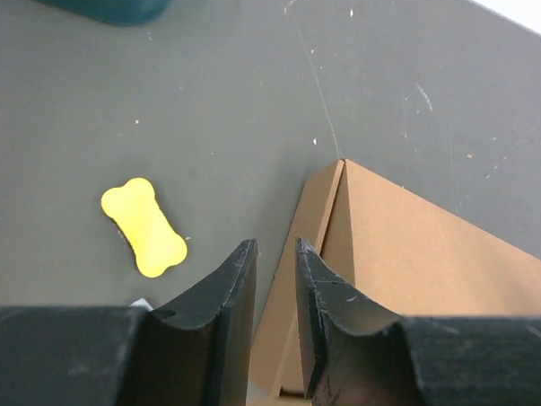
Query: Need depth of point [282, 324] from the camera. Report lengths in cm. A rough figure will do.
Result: 25
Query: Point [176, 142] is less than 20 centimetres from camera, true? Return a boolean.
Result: False
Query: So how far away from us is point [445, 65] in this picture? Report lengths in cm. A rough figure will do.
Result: 46
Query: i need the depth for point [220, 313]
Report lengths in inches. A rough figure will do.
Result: 3
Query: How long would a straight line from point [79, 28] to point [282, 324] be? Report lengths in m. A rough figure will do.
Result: 0.29
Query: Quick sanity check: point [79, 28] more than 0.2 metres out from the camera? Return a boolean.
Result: True
